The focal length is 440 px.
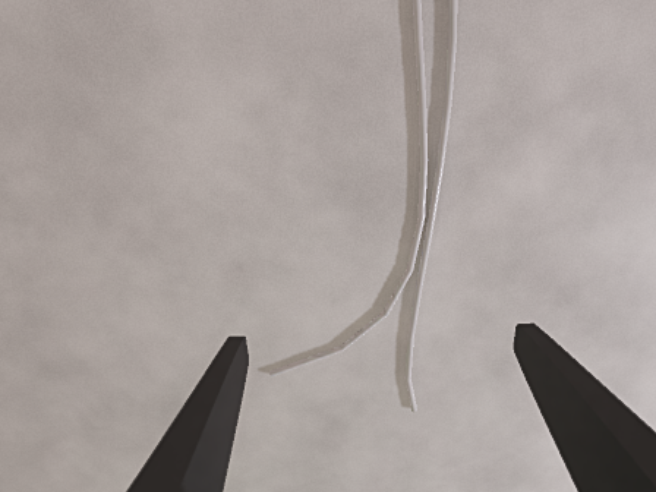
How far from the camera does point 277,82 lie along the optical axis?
0.611 ft

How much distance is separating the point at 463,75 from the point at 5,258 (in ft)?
0.753

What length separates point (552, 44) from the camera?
0.179 m

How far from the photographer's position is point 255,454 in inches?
10.75

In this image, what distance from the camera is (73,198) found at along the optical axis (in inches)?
8.18

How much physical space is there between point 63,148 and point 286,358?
146 millimetres

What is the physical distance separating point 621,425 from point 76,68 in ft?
0.717

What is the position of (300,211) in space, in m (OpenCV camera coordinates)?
(-0.013, -0.016, 0.209)

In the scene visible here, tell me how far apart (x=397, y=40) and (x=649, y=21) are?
4.04 inches

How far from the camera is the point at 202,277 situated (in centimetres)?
22.4

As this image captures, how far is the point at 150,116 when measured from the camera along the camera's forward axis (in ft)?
0.632

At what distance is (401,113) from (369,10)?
0.138 feet

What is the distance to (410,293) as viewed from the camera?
22.7cm

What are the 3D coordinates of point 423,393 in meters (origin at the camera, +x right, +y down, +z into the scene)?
(0.055, 0.085, 0.253)

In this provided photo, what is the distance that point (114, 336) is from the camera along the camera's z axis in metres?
0.238

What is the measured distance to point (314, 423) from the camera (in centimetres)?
26.3

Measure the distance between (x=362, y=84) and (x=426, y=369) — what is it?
0.511ft

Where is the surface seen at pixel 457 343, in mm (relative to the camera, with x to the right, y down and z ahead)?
(71, 53, 239)
